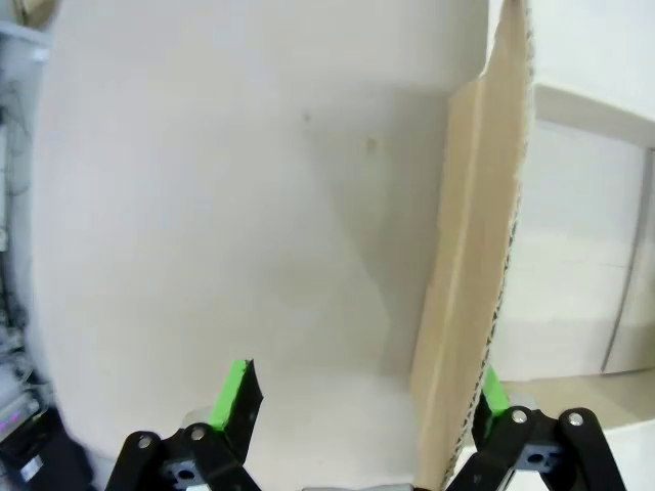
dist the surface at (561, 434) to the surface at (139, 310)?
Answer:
35.8 centimetres
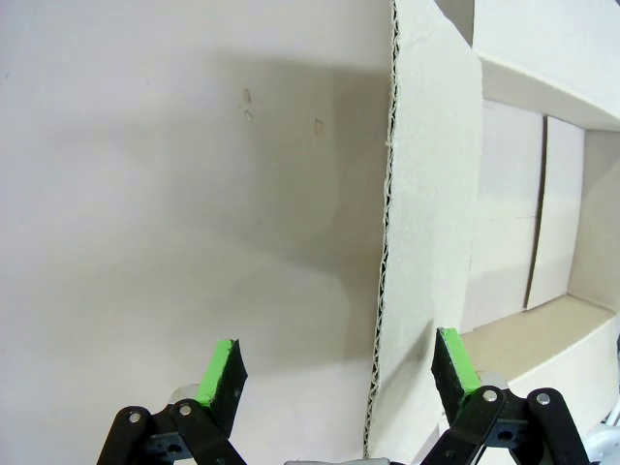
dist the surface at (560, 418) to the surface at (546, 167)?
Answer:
37.3 centimetres
